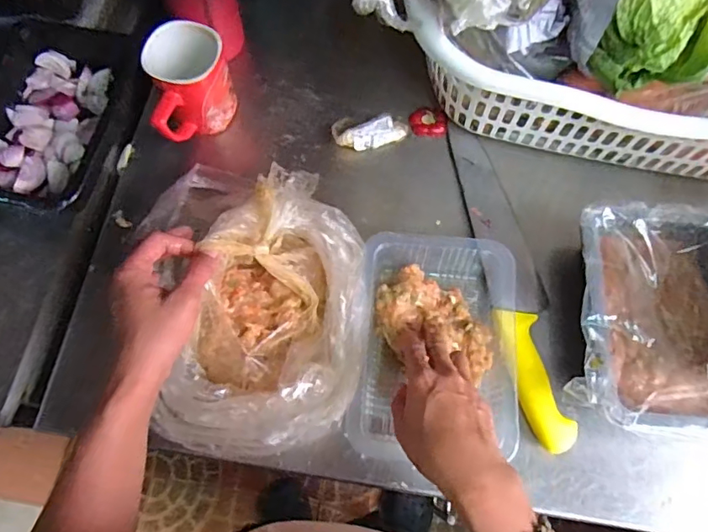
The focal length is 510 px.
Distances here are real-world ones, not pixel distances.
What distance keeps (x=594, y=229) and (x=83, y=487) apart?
0.451 metres

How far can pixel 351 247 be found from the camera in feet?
1.578

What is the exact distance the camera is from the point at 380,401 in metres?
0.471

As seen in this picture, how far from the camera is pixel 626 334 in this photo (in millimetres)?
459

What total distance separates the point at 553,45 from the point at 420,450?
0.381 meters

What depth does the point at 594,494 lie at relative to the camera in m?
0.447

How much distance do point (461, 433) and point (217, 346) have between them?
220 millimetres

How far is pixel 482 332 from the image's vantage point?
1.516 feet

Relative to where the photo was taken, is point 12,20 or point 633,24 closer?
point 633,24

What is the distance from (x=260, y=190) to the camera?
45.3 cm

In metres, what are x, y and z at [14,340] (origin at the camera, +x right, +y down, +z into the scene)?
(-0.295, 0.065, 0.448)

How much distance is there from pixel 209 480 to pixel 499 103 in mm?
1059

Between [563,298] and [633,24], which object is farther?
[563,298]

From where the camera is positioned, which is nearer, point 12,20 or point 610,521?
point 610,521

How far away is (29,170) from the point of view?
0.487 meters

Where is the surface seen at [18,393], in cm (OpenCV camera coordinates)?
(-29.7, 11.3, 45.7)

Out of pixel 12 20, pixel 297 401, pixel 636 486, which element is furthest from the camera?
pixel 12 20

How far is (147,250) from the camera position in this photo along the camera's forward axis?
384mm

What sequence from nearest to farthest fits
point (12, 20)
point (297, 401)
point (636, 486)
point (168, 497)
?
point (297, 401)
point (636, 486)
point (12, 20)
point (168, 497)

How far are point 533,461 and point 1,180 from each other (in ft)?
1.803

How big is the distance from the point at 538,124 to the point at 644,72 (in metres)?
0.094

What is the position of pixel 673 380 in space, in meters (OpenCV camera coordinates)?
(0.273, 0.098, 0.440)

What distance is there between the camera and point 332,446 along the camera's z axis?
45.8cm
